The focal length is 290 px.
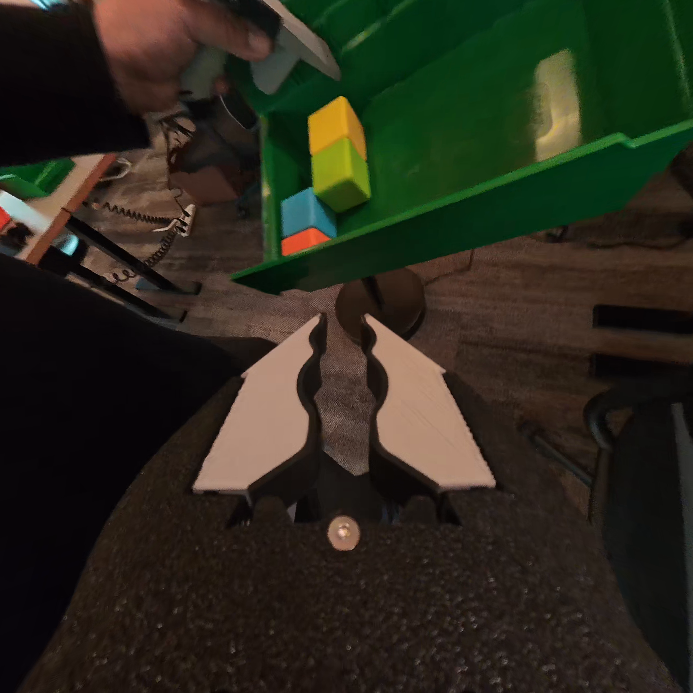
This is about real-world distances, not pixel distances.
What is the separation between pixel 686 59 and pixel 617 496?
61.2 centimetres

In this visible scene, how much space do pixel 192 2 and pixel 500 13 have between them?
0.784 ft

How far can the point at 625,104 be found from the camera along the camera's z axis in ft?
0.562

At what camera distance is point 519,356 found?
1.014 meters

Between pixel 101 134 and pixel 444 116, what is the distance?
0.994ft

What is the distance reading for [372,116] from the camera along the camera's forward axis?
0.299 metres

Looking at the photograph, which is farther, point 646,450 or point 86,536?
point 646,450

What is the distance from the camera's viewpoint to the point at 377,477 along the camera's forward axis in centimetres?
7.6

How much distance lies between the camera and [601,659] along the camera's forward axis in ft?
0.127

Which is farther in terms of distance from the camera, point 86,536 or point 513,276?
point 513,276

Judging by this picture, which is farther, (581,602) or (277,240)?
(277,240)

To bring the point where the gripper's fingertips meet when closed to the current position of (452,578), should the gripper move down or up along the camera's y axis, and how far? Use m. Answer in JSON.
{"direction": "down", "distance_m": 0.051}

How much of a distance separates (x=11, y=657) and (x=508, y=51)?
1.511 feet

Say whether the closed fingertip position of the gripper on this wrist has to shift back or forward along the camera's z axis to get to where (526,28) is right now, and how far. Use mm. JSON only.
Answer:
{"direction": "forward", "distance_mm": 74}

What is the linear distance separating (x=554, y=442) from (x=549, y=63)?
3.168ft

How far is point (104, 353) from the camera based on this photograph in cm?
19.8

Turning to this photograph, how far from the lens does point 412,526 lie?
0.174 ft

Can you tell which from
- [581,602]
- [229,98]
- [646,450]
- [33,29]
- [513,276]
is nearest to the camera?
[581,602]

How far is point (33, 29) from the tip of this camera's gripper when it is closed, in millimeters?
312

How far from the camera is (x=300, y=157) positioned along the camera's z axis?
1.101ft

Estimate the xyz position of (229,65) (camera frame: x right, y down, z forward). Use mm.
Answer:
(-109, -263, 272)

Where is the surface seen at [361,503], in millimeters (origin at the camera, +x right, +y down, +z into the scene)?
(18, 191, 352)

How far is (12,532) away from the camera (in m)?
0.130

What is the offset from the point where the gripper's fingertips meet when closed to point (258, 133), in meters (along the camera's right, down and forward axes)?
(-0.387, -0.923, 1.128)

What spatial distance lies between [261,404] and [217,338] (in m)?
0.314

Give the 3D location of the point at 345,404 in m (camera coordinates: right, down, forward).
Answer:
(-0.004, 0.229, 1.150)

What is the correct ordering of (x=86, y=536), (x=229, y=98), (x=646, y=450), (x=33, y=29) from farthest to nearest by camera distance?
(x=229, y=98) → (x=646, y=450) → (x=33, y=29) → (x=86, y=536)
